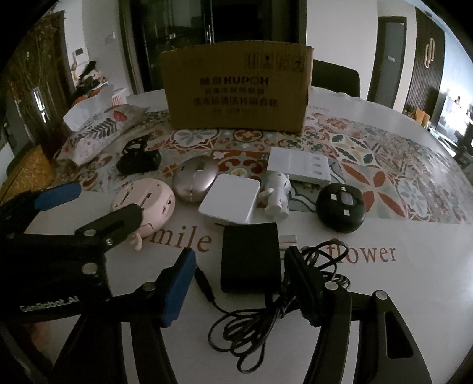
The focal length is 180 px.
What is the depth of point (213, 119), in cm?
27.9
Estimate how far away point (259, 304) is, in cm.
12.3
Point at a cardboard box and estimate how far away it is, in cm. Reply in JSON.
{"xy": [232, 84], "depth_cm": 22.6}
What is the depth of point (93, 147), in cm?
25.4
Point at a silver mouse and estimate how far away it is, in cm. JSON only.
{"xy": [194, 176], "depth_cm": 17.5}
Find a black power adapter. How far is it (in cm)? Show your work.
Location: (250, 250)
Endpoints: (221, 258), (279, 258)
Apparent size = 279 - 221 = 58 px
Actual size ≈ 4.0 cm
Depth = focal length * actual size / apparent size = 180 * 4.0 / 58 = 12.4 cm
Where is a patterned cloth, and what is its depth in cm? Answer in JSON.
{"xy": [362, 157], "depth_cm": 24.0}
